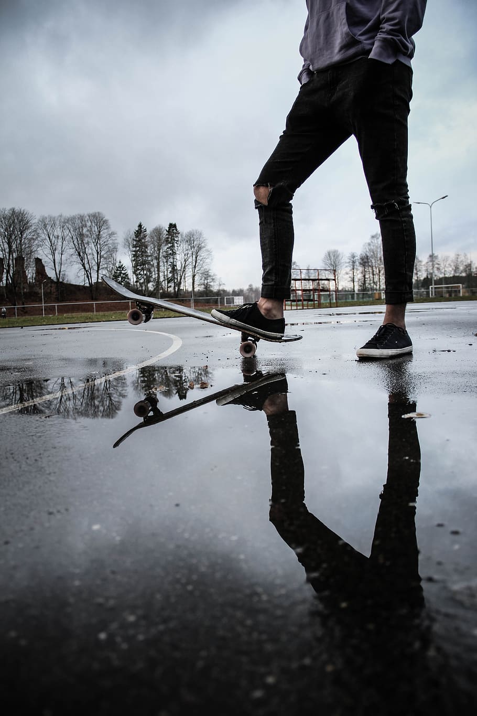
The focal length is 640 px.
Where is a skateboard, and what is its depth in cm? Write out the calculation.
Location: (193, 313)
Opposite edges: (103, 280), (299, 340)
Size in the image = √((299 − 103)² + (340 − 280)²) = 205 px
Real size ≈ 76.4 cm
Distance from the camera = focal length × real size / size in the image = 640 × 76.4 / 205 = 238.5 cm
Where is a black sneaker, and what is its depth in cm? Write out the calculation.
Location: (251, 321)
Opposite edges: (212, 311), (284, 329)
Size in the image = √((284 − 212)² + (329 − 311)²) = 74 px
Real size ≈ 25.9 cm
Distance from the camera = focal length × real size / size in the image = 640 × 25.9 / 74 = 224.0 cm
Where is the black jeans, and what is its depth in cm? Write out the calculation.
Location: (318, 139)
Opposite edges: (286, 298), (367, 59)
Size in the image = √((367 − 286)² + (298 − 59)²) = 252 px
Real size ≈ 83.0 cm
Distance from the camera = focal length × real size / size in the image = 640 × 83.0 / 252 = 210.8 cm
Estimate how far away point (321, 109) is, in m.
2.12
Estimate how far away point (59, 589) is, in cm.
88.4
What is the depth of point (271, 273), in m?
2.19
